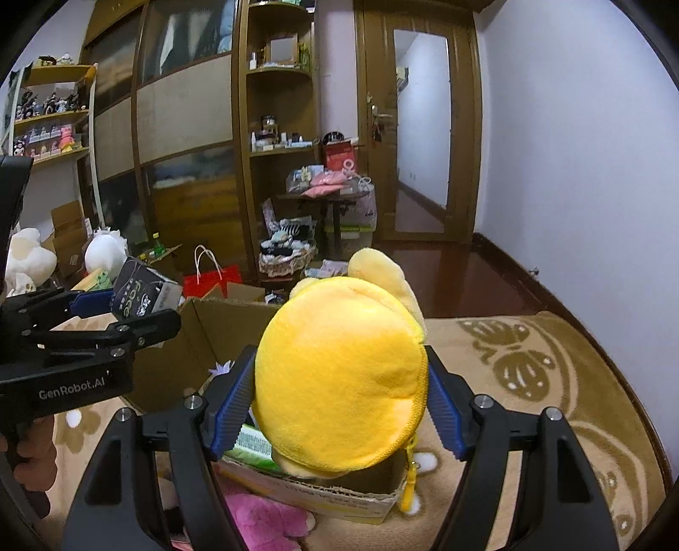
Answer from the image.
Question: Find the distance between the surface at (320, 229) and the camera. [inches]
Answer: 60.3in

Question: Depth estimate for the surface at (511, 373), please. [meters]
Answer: 0.266m

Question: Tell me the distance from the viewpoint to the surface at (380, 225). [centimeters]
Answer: 187.9cm

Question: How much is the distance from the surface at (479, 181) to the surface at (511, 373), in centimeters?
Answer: 184.4cm

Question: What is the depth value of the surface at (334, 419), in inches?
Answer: 3.5in

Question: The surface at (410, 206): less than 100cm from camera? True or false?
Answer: false

